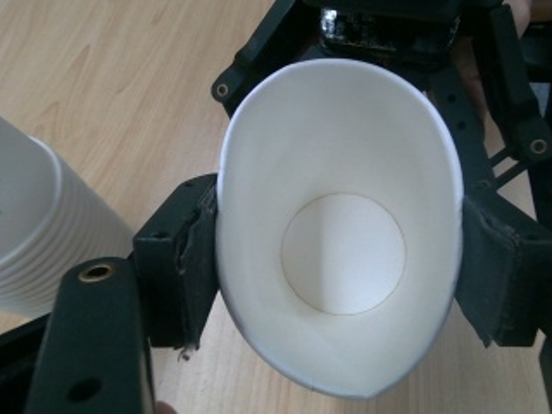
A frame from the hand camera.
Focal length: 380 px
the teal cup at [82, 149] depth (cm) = can't see any teal cup
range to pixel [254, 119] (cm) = 10
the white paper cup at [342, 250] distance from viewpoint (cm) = 14
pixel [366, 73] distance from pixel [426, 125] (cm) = 2
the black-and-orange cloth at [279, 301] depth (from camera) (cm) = not in this picture
